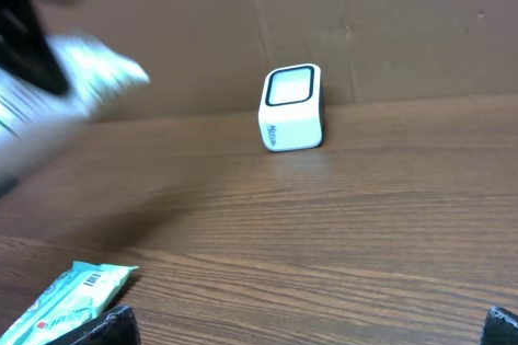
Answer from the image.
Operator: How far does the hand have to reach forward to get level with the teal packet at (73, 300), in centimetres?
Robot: 18.4 cm or so.
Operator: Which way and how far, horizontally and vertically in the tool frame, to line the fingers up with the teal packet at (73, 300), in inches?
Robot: You'd move 8.6 in left and 6.1 in down.
